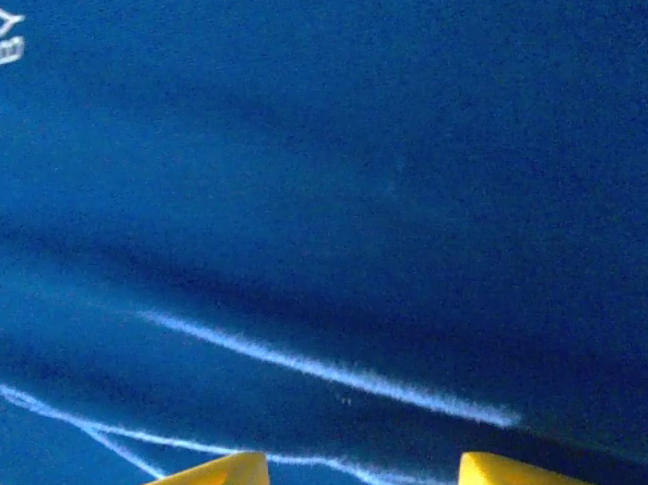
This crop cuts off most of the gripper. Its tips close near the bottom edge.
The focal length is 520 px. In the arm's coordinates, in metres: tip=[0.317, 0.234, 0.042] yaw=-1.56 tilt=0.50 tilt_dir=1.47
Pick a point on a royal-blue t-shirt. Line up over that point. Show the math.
Royal-blue t-shirt: at (394, 185)
Spot straight below the gripper: (406, 417)
Error right in the picture ≈ -0.004 m
Error up in the picture ≈ 0.047 m
Picture right, in the arm's axes = (cos(yaw), sin(yaw)) = (cos(-1.56), sin(-1.56)) = (0.011, -1.000)
Picture up, in the arm's axes = (-sin(yaw), cos(yaw)) = (1.000, 0.011)
Move = error right × picture right + error up × picture up = -0.004 × (0.011, -1.000) + 0.047 × (1.000, 0.011) = (0.047, 0.005) m
Target = tip + move = (0.317, 0.234) + (0.047, 0.005) = (0.364, 0.239) m
Length of the move = √(0.047² + 0.005²) = 0.047 m
Lined up before moving (within 0.02 m)? 0.047 ≥ 0.02, so no
